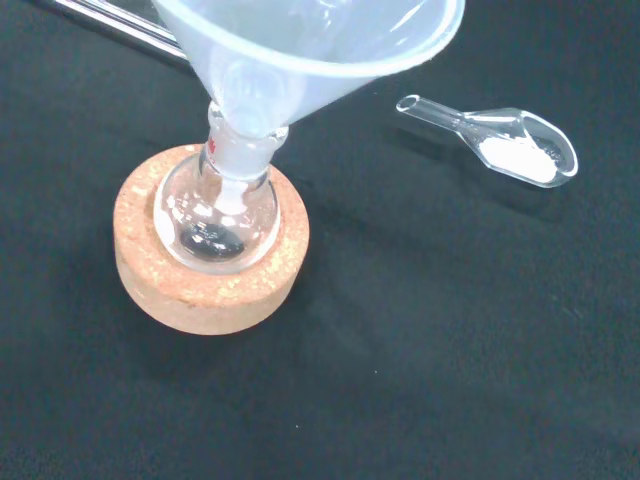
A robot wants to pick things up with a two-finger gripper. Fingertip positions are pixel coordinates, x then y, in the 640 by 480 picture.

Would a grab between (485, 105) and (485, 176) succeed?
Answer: Yes

